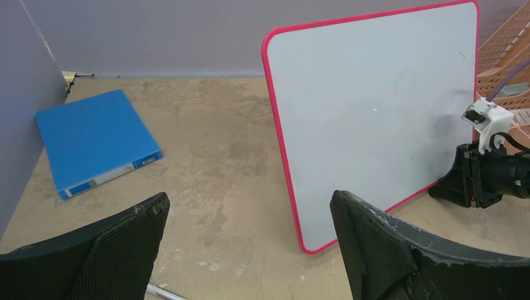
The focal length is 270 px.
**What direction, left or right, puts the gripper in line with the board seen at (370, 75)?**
Right, judging by the image.

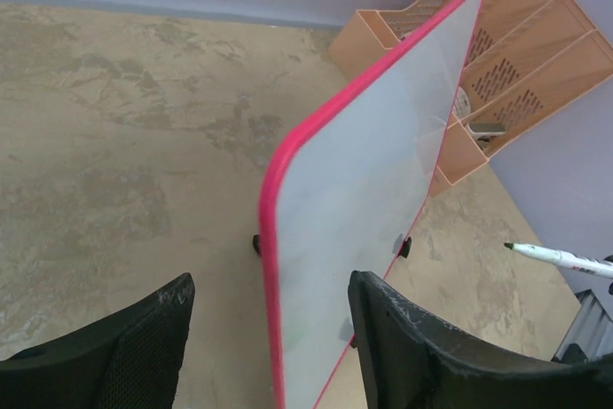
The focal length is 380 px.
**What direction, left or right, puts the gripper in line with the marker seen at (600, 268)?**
Right, judging by the image.

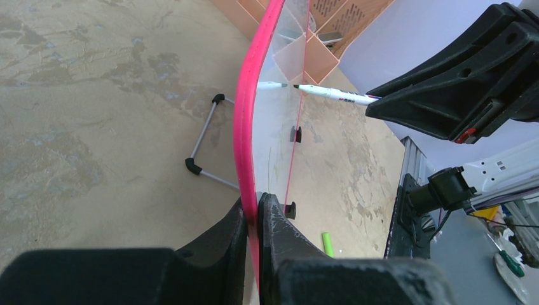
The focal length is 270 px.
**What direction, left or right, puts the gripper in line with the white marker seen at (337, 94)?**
Right, judging by the image.

